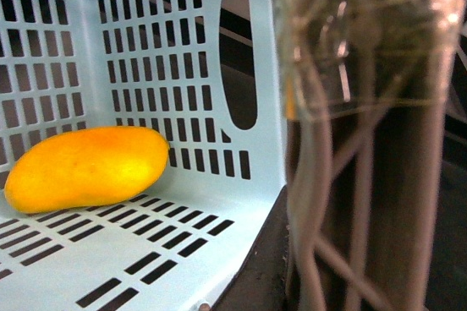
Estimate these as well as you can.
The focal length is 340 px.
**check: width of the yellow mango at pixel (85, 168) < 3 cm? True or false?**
false

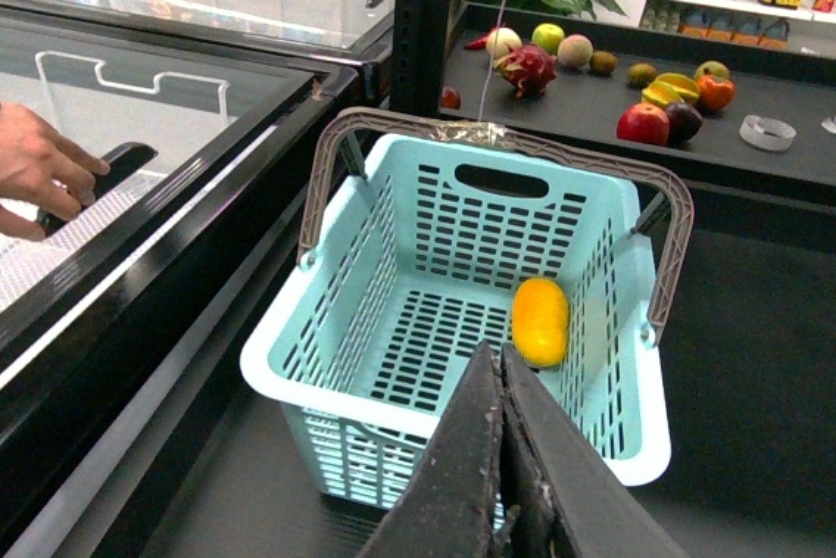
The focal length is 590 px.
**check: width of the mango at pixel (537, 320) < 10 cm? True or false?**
true

